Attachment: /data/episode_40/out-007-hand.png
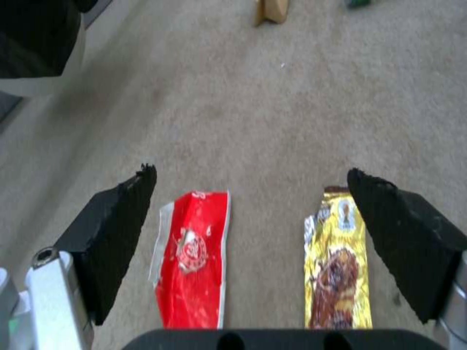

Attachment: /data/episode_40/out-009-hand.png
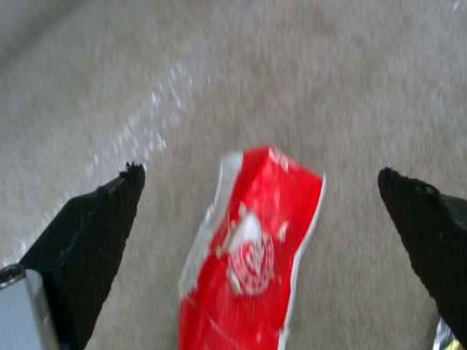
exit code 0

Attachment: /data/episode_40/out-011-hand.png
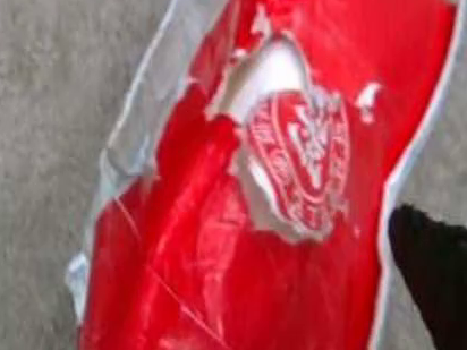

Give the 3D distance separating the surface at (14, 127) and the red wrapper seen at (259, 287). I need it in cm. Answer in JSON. {"value_cm": 9.4}
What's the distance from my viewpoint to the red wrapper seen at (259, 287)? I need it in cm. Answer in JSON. {"value_cm": 13.0}
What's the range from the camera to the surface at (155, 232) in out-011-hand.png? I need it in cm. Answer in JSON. {"value_cm": 12.1}
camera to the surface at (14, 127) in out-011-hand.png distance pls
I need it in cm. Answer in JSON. {"value_cm": 17.4}
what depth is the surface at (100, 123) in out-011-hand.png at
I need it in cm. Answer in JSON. {"value_cm": 18.0}
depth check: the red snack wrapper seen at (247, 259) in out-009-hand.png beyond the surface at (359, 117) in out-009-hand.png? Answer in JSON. {"value": false}
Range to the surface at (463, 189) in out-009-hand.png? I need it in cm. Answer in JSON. {"value_cm": 25.9}
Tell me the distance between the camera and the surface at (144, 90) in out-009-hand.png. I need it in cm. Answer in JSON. {"value_cm": 30.9}
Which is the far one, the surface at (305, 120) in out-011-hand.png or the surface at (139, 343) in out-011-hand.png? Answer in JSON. {"value": "surface at (305, 120) in out-011-hand.png"}
